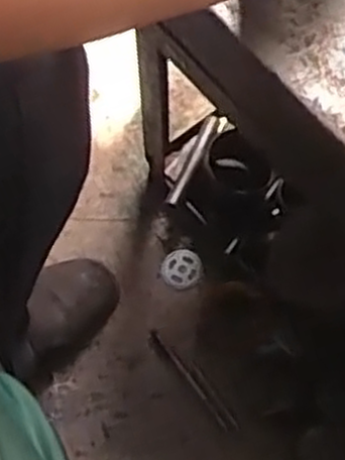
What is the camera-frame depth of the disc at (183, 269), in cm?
102.8
